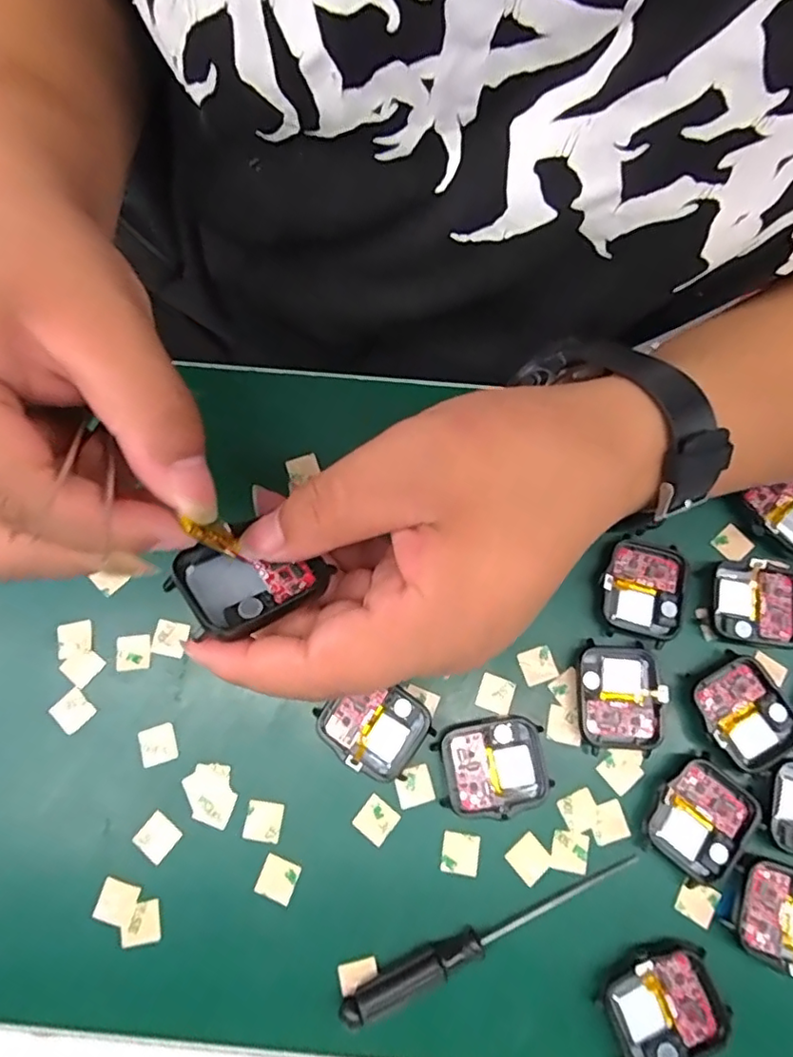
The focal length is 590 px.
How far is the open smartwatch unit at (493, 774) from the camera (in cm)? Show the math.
Opposite edges: (442, 767), (545, 768)
True span parallel to the image plane: about 4.5 cm
Span in pixels = sqrt((545 - 442)^2 + (768 - 767)^2) = 103 px
Distance from the camera = focal length * true span / span in pixels = 590 * 4.5 / 103 = 25.8 cm
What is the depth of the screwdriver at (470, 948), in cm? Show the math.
Opposite edges: (348, 1027), (635, 855)
True span parallel to the image plane: about 13.5 cm
Span in pixels = sqrt((635 - 348)^2 + (1027 - 855)^2) = 335 px
Distance from the camera = focal length * true span / span in pixels = 590 * 13.5 / 335 = 23.8 cm
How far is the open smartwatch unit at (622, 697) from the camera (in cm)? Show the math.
Opposite edges: (622, 646), (622, 749)
True span parallel to the image plane: about 4.5 cm
Span in pixels = 749 - 646 = 103 px
Distance from the camera = focal length * true span / span in pixels = 590 * 4.5 / 103 = 25.8 cm
